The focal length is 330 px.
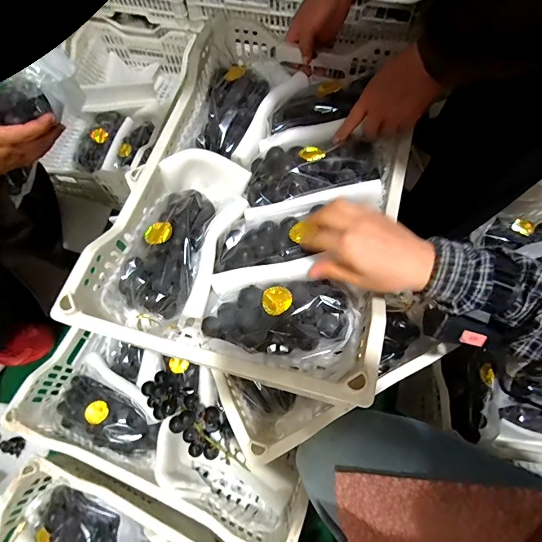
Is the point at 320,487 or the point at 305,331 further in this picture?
the point at 320,487

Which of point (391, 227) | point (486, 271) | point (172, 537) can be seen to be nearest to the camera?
point (486, 271)

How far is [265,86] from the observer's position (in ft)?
1.751

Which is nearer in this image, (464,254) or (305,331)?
(464,254)

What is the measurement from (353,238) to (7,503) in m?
0.657

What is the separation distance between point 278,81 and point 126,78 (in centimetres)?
71.1

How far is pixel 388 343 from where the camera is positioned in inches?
19.73

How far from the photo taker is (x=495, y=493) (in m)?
0.384

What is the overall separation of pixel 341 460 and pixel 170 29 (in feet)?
3.571

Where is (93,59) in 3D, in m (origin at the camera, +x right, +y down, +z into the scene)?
(-0.505, -0.602, 0.953)

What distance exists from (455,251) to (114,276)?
0.387m

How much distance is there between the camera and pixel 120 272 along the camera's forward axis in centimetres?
42.6

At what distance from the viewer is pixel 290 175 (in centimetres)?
46.5

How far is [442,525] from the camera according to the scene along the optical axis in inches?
14.51

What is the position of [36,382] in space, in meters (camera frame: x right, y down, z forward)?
(-0.419, 0.199, 0.597)

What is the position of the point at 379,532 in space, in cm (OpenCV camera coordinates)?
(13.1, 31.5, 40.3)

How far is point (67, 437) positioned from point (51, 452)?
58mm

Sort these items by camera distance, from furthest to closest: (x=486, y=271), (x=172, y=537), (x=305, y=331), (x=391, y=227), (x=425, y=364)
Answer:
(x=172, y=537)
(x=425, y=364)
(x=305, y=331)
(x=391, y=227)
(x=486, y=271)

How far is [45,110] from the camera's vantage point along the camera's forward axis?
45.1 centimetres

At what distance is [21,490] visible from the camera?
0.533m

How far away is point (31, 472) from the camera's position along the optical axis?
0.529 metres

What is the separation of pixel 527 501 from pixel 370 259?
1.092 feet
